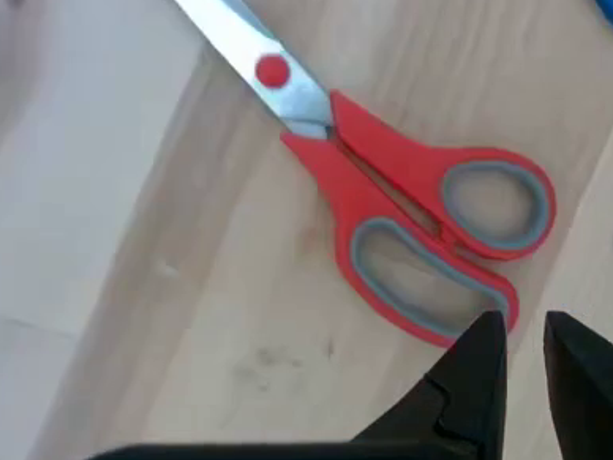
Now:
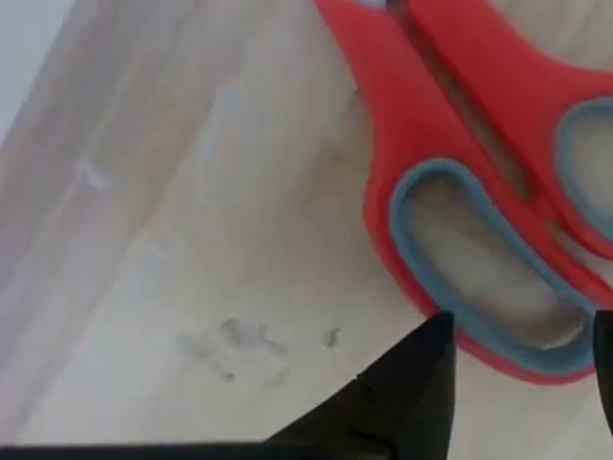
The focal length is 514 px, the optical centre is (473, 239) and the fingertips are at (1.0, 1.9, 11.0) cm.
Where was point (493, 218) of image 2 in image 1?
[419, 250]
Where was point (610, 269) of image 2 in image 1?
[500, 265]
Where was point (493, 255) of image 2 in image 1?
[426, 274]
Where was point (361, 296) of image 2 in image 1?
[342, 317]
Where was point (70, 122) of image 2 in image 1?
[151, 240]
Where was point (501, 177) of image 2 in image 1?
[415, 222]
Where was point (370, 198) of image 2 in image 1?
[338, 251]
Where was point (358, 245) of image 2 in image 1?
[335, 283]
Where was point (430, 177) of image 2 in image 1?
[372, 231]
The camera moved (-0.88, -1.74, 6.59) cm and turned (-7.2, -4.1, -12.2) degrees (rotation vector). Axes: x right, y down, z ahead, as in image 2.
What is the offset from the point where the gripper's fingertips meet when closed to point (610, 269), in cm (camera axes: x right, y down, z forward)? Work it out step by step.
In image 1: (500, 265)
Lens distortion: small
With the camera's turn undone = (500, 265) rotated by (7.2, 4.1, 12.2) degrees = (538, 210)
Shift in x = 538 - 610 = -72 px
Pixels from centre = 538 - 473 = 65 px
Depth = (focal length * move right - pixels from centre * move ahead) / shift = (514 * (-0.88) - 65 * 6.59) / (-72) = (-452.32 - 428.35) / (-72) = -880.67 / (-72) = 12.2 cm
Right of the camera = (x - centre x) * depth / focal length = (610 - 473) * 12.2 / 514 = 3.3 cm
Down from the camera = (y - centre y) * depth / focal length = (269 - 239) * 12.2 / 514 = 0.7 cm
Offset = (right, down, depth) - fingertips = (3.3, 0.7, 12.2) - (1.0, 1.9, 11.0) = (2.3, -1.2, 1.2) cm
Would the fingertips close on that exact spot? no
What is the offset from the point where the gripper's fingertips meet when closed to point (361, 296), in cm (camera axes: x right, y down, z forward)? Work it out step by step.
In image 1: (342, 317)
Lens distortion: small
With the camera's turn undone = (342, 317) rotated by (7.2, 4.1, 12.2) degrees = (375, 227)
Shift in y = 227 - 296 = -69 px
Pixels from centre = 227 - 239 = -12 px
Depth = (focal length * move down - pixels from centre * move ahead) / shift = (514 * (-1.74) - (-12) * 6.59) / (-69) = (-894.36 - (-79.08)) / (-69) = -815.28 / (-69) = 11.8 cm
Right of the camera = (x - centre x) * depth / focal length = (361 - 473) * 11.8 / 514 = -2.6 cm
Down from the camera = (y - centre y) * depth / focal length = (296 - 239) * 11.8 / 514 = 1.3 cm
Offset = (right, down, depth) - fingertips = (-2.6, 1.3, 11.8) - (1.0, 1.9, 11.0) = (-3.6, -0.6, 0.8) cm
Would the fingertips close on that exact spot? maybe
